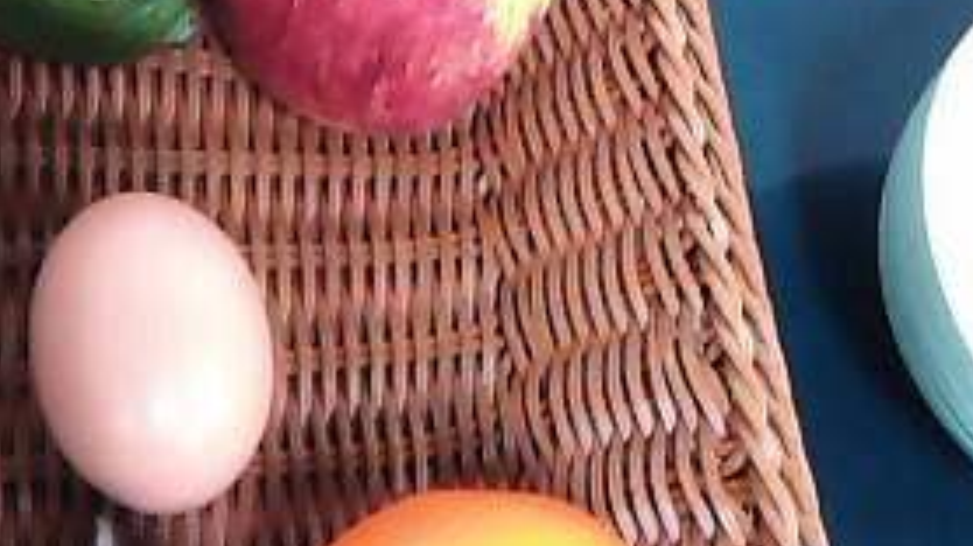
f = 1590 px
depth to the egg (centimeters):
28.1
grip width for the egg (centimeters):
4.3
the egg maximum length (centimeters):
6.0
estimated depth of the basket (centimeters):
35.0
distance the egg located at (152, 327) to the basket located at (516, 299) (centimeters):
9.6
